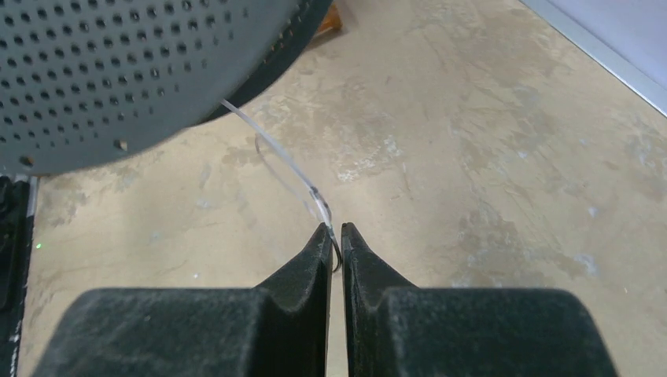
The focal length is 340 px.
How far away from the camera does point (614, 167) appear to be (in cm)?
29.8

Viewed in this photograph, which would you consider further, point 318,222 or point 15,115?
point 318,222

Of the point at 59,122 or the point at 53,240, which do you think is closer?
the point at 59,122

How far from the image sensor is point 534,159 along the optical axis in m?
0.321

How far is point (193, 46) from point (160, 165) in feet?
1.376

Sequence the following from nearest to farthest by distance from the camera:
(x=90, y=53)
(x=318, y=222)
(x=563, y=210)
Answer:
(x=90, y=53)
(x=563, y=210)
(x=318, y=222)

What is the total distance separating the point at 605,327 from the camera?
251 mm

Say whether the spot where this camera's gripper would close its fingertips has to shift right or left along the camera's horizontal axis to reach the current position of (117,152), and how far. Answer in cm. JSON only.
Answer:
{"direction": "left", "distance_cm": 6.1}

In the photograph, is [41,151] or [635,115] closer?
[41,151]

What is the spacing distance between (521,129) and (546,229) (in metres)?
0.106

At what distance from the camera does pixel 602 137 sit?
313mm

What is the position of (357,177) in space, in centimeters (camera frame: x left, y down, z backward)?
(-1.9, -1.8, -36.3)

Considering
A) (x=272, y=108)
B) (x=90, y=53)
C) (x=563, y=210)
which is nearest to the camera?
(x=90, y=53)

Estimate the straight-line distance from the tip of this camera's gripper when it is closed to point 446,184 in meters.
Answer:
0.214

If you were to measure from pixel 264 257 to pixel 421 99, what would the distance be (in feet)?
0.800

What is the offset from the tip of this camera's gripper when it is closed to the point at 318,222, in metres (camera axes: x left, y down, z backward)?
(0.021, 0.014, -0.202)

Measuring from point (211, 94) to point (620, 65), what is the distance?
0.420 metres

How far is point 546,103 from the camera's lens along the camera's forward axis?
0.343 metres

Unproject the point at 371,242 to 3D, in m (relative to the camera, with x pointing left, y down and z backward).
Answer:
(-0.030, 0.046, -0.327)

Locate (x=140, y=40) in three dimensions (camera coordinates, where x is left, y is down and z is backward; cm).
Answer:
(4.8, -3.7, -8.1)

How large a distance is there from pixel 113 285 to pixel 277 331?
1.409ft

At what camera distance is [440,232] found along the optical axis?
1.032 ft

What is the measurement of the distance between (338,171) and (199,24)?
0.967 feet

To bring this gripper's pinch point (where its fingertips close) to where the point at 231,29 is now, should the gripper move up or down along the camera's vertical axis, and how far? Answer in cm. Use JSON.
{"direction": "up", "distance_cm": 5.4}

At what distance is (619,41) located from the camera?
0.354 m

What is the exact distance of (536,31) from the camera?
0.386 metres

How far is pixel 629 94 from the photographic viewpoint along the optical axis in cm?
32.5
